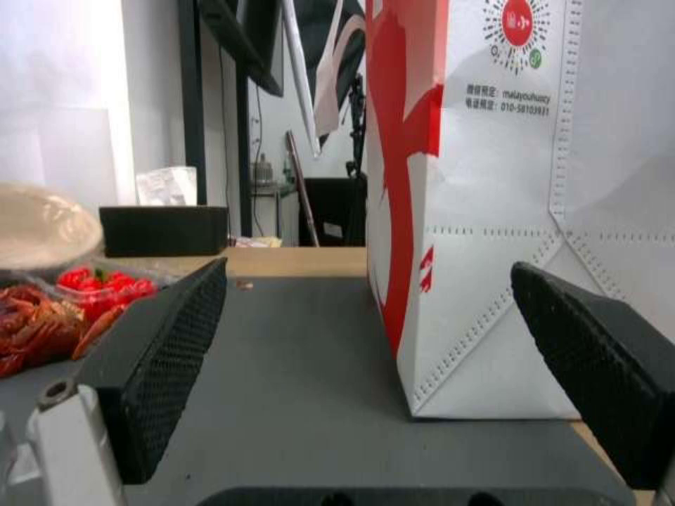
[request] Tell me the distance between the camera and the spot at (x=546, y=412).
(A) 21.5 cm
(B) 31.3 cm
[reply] (A) 21.5 cm
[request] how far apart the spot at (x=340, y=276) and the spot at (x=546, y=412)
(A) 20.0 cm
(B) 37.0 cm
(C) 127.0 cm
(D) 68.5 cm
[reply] (B) 37.0 cm
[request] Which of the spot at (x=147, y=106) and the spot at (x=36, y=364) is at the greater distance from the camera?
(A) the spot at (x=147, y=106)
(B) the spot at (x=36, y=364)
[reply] (A) the spot at (x=147, y=106)
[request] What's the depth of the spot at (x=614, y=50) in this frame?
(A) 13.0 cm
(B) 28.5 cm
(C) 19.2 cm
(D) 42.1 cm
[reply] (C) 19.2 cm
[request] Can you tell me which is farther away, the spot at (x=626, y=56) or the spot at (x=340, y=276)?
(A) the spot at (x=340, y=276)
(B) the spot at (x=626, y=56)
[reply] (A) the spot at (x=340, y=276)
